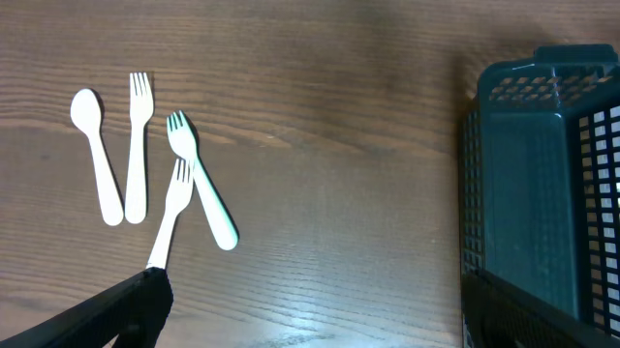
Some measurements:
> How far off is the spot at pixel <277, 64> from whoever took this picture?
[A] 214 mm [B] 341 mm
B
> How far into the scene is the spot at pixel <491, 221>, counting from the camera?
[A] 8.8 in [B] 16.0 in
A
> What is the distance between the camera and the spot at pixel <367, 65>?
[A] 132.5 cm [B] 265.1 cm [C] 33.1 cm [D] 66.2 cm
C
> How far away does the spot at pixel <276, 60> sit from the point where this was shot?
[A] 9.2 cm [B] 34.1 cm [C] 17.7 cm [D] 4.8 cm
B
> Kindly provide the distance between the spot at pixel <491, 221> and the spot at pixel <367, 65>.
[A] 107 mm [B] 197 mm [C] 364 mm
B
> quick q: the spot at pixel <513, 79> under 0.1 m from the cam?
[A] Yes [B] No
B
